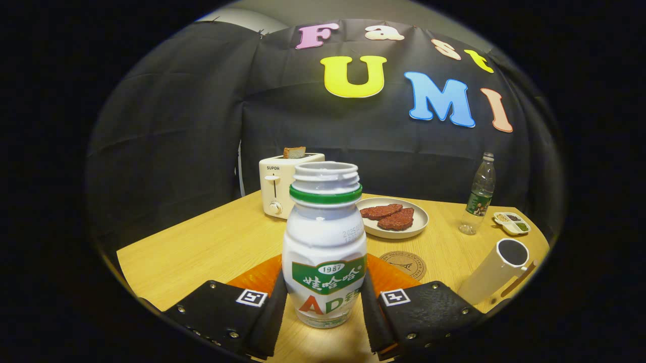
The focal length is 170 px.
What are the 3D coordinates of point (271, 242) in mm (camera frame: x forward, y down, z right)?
(293, 122, -109)

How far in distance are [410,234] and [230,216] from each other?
0.43m

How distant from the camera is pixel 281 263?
116 mm

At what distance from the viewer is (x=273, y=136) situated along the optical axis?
71.7cm

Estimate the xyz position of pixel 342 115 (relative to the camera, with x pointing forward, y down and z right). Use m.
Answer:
(0.620, -0.344, 0.062)

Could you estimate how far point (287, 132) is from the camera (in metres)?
0.69

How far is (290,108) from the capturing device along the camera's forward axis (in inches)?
26.06

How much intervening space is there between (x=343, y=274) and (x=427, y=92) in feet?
2.60

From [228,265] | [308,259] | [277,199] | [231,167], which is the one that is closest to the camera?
[308,259]

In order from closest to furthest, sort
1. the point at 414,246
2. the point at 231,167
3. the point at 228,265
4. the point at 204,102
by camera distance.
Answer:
the point at 228,265
the point at 414,246
the point at 204,102
the point at 231,167

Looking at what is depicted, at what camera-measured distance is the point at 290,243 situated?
0.09m

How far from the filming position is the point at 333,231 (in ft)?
0.28

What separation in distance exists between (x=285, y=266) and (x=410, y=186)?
0.64 meters

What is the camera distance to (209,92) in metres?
0.50

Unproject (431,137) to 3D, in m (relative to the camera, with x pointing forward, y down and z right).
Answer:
(0.550, -0.234, 0.423)

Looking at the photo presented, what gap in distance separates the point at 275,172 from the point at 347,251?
0.940ft

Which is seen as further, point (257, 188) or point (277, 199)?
point (257, 188)

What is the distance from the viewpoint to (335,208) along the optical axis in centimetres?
8.6

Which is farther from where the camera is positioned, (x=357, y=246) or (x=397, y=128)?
(x=397, y=128)

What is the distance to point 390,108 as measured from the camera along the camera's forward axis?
566 millimetres

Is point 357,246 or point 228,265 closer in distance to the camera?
point 357,246

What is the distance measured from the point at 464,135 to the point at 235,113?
1.11 meters

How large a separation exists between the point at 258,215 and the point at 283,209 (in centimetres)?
9.8
